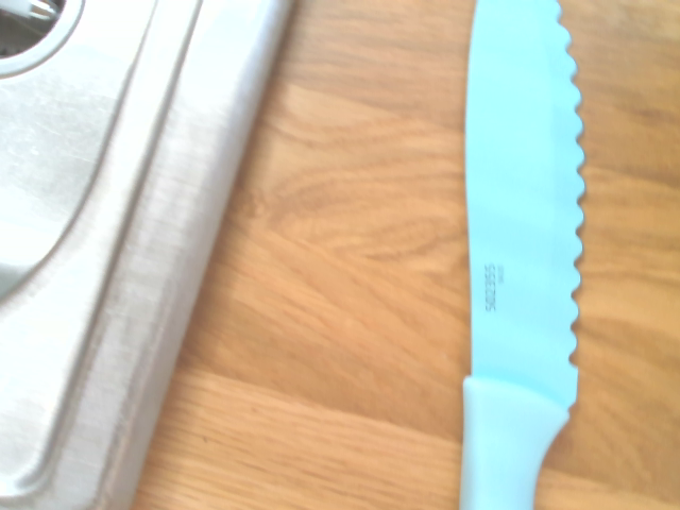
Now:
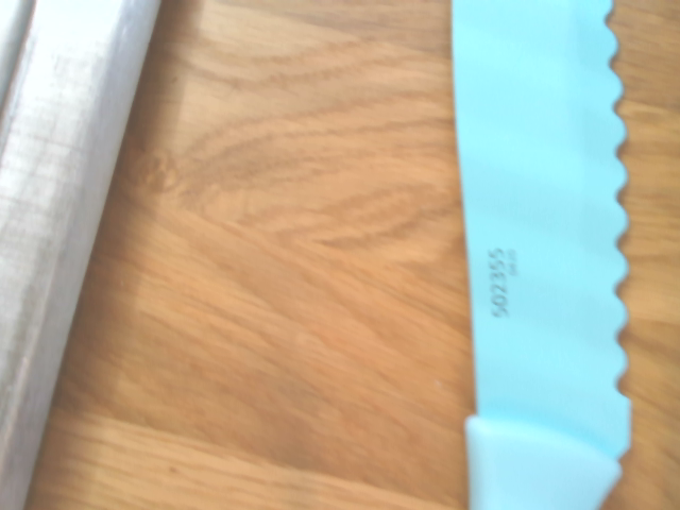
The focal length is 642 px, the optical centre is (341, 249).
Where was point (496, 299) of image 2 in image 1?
[488, 299]
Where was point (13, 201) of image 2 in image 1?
[158, 222]
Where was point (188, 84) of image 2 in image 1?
[276, 143]
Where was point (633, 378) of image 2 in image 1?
[582, 356]
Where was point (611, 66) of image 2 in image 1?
[577, 141]
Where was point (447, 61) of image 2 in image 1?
[461, 134]
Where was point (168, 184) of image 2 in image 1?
[258, 212]
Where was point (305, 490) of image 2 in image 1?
[347, 429]
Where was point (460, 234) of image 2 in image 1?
[465, 253]
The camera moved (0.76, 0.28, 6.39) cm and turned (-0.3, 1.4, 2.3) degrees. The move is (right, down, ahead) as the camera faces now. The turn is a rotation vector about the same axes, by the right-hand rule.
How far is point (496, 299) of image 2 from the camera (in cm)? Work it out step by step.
Same point in image 1: (488, 299)
Lens distortion: small
Without the rotation = (488, 299) rotated by (0.3, -1.4, -2.3) degrees = (473, 290)
Parallax in x = 473 − 496 = -23 px
Pixels from centre = 473 − 341 = 132 px
Depth = (focal length × move right − pixels from centre × move ahead) ÷ parallax = (642 × 0.76 − 132 × 6.39) ÷ (-23) = (487.92 − 843.48) ÷ (-23) = -355.56 ÷ (-23) = 15.5 cm
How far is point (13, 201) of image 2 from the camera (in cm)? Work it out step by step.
Same point in image 1: (158, 222)
Lens distortion: small
Without the rotation = (158, 222) rotated by (0.3, -1.4, -2.3) degrees = (140, 226)
Parallax in x = 140 − 13 = 127 px
Pixels from centre = 140 − 341 = -201 px
Depth = (focal length × move right − pixels from centre × move ahead) ÷ parallax = (642 × 0.76 − (-201) × 6.39) ÷ 127 = (487.92 − (-1284.39)) ÷ 127 = 1772.31 ÷ 127 = 14.0 cm
